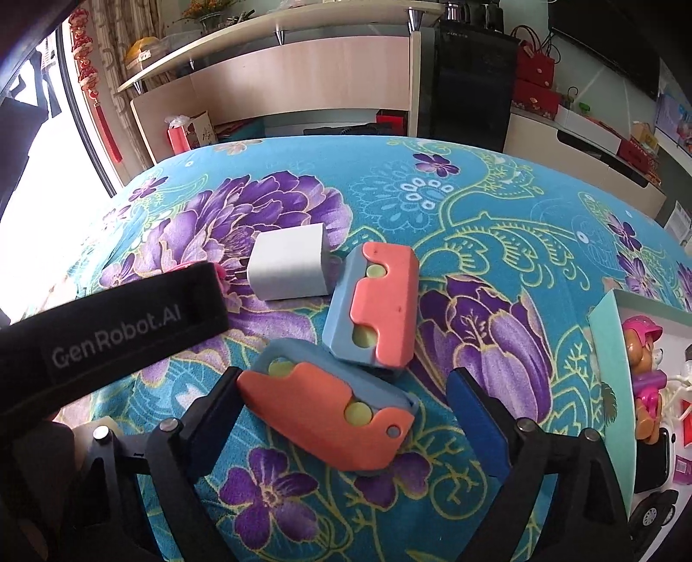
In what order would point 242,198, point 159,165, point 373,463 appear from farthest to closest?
1. point 159,165
2. point 242,198
3. point 373,463

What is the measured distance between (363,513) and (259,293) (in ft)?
0.41

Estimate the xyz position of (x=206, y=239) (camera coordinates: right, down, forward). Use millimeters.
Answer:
(-111, -46, 187)

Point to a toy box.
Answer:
(606, 346)

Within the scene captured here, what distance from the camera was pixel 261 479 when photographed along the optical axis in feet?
0.30

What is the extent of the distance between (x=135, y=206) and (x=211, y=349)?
27.0 centimetres

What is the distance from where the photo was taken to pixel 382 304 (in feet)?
0.40

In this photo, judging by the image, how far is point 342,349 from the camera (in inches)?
4.41

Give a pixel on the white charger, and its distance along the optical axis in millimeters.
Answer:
(288, 268), 135 millimeters

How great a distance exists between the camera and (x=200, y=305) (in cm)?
6.4

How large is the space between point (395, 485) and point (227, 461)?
0.07m

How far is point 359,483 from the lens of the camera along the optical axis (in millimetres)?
90

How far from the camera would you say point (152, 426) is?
0.337 ft

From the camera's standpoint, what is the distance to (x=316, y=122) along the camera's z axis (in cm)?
131.1

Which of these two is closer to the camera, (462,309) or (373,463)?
(373,463)

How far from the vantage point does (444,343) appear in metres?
0.13

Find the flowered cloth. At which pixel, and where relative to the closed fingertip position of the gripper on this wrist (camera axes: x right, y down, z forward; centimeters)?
[498, 208], offset (12.6, -11.1, 5.5)

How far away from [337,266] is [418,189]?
104 mm

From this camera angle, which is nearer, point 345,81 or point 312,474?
point 312,474

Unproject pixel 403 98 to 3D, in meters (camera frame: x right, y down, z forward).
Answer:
(0.279, -0.949, 0.983)
